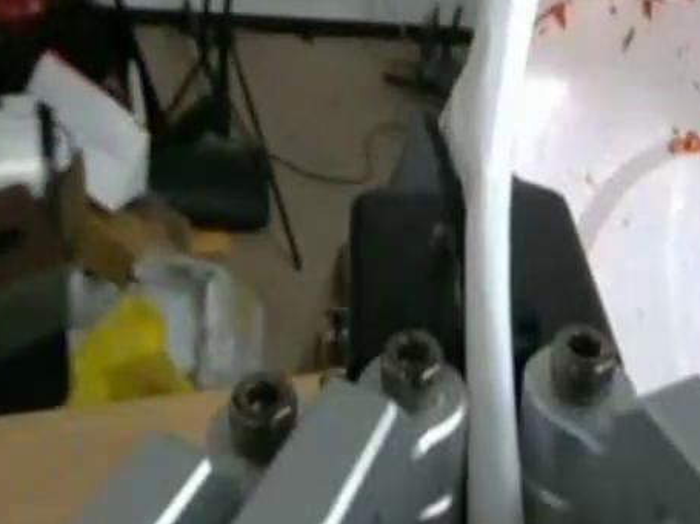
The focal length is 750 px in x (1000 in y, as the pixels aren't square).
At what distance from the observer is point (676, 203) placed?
20.1 cm

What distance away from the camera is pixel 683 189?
202 mm

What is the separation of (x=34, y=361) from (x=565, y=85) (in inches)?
31.81

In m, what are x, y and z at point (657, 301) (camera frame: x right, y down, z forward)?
(0.080, 0.008, 0.194)

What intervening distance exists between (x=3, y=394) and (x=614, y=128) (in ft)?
2.655

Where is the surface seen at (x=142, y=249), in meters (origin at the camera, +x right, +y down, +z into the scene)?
(-0.476, -0.025, 1.746)

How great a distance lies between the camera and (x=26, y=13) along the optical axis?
7.518ft

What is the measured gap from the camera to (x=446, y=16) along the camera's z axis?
123.54 inches

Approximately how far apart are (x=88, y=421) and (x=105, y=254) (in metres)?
1.181

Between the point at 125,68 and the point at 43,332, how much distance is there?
60.78 inches

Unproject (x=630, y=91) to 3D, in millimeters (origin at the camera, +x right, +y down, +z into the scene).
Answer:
(77, -35, 201)

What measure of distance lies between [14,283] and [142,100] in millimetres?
1400

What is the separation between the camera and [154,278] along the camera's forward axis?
1729mm

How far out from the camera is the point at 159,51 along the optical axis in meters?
2.687

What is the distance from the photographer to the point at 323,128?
2.596 m

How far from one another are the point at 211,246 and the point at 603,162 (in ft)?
6.249

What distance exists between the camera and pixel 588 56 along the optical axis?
7.78 inches

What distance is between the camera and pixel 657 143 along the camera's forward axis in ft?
0.664
